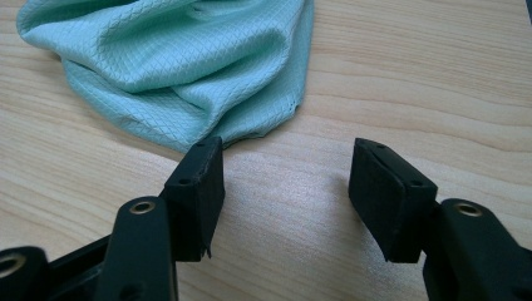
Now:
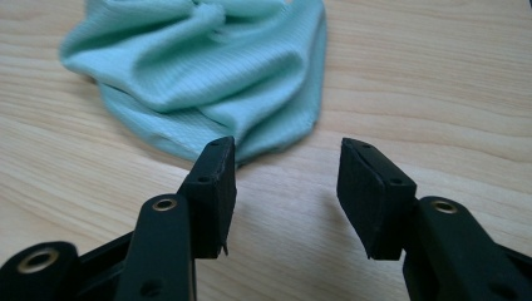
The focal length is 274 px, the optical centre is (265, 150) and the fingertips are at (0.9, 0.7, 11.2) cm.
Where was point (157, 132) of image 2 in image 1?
[126, 114]
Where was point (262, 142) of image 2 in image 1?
[241, 126]
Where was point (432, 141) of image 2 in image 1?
[419, 128]
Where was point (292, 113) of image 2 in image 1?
[274, 96]
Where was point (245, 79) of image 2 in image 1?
[223, 58]
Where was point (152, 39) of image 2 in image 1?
[120, 11]
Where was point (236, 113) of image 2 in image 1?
[213, 95]
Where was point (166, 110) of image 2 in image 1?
[136, 91]
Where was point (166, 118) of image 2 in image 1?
[136, 99]
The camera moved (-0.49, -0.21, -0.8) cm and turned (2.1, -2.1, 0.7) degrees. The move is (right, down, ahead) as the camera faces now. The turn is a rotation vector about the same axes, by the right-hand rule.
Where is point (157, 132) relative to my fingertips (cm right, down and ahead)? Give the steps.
In image 1: (126, 114)
Lens distortion: small
Corrected for the turn = (126, 114) rotated by (-2.1, 2.1, -0.7) degrees = (139, 126)
Parallax in x = 139 − 157 = -18 px
Pixels from centre = 139 − 265 = -126 px
Depth = (focal length × move right − pixels from centre × move ahead) ÷ parallax = (274 × (-0.49) − (-126) × (-0.8)) ÷ (-18) = (-134.26 − 100.8) ÷ (-18) = -235.06 ÷ (-18) = 13.1 cm
Right of the camera = (x − centre x) × depth ÷ focal length = (157 − 265) × 13.1 ÷ 274 = -5.2 cm
Down from the camera = (y − centre y) × depth ÷ focal length = (132 − 150) × 13.1 ÷ 274 = -0.9 cm
From the fingertips = (right, down, depth) − fingertips = (-5.2, -0.9, 13.1) − (0.9, 0.7, 11.2) = (-6.1, -1.6, 1.9) cm
Between the fingers? no
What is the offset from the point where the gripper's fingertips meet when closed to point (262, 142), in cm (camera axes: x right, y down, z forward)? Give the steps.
In image 1: (241, 126)
Lens distortion: small
Corrected for the turn = (241, 126) rotated by (-2.1, 2.1, -0.7) degrees = (251, 136)
Parallax in x = 251 − 262 = -11 px
Pixels from centre = 251 − 265 = -14 px
Depth = (focal length × move right − pixels from centre × move ahead) ÷ parallax = (274 × (-0.49) − (-14) × (-0.8)) ÷ (-11) = (-134.26 − 11.2) ÷ (-11) = -145.46 ÷ (-11) = 13.2 cm
Right of the camera = (x − centre x) × depth ÷ focal length = (262 − 265) × 13.2 ÷ 274 = -0.1 cm
Down from the camera = (y − centre y) × depth ÷ focal length = (142 − 150) × 13.2 ÷ 274 = -0.4 cm
From the fingertips = (right, down, depth) − fingertips = (-0.1, -0.4, 13.2) − (0.9, 0.7, 11.2) = (-1.0, -1.1, 2.0) cm
Between the fingers? no
